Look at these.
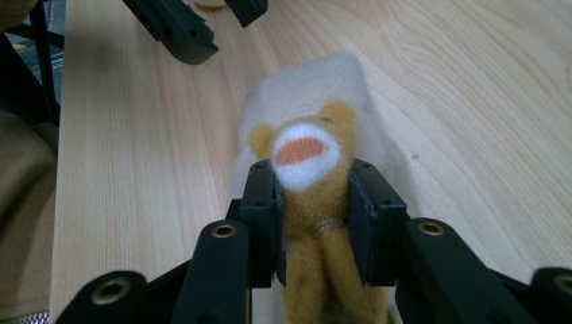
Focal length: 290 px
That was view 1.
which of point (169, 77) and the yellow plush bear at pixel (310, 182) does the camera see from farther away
point (169, 77)
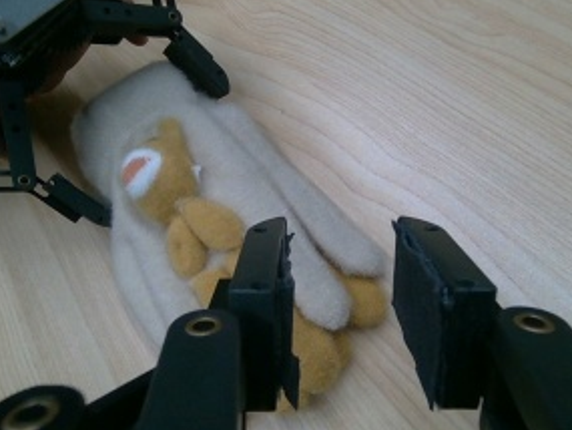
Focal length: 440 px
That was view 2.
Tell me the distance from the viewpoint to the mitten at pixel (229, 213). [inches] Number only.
8
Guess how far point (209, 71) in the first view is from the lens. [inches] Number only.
9
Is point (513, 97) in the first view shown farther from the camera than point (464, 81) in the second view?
no
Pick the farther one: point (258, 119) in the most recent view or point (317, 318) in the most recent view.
point (258, 119) in the most recent view
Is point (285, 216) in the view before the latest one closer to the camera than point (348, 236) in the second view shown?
yes
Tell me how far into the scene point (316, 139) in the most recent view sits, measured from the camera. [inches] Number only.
9
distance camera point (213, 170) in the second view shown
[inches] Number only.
8
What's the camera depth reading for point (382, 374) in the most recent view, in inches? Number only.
7
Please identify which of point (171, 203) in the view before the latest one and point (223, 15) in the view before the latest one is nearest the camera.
point (171, 203) in the view before the latest one
